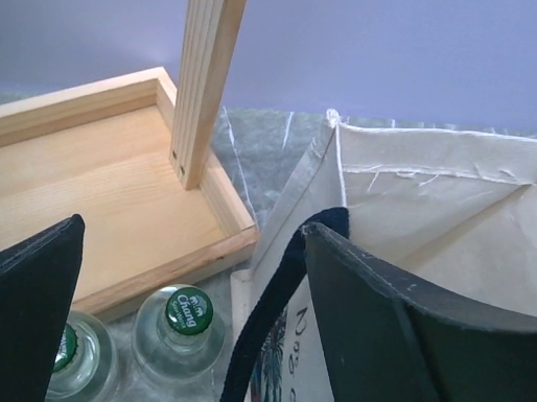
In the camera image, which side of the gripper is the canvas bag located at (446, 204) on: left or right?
right

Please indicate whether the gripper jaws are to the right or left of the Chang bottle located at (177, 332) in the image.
right

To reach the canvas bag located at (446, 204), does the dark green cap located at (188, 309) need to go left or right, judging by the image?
right

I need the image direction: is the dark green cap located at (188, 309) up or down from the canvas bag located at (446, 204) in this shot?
down

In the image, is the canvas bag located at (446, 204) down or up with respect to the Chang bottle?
up

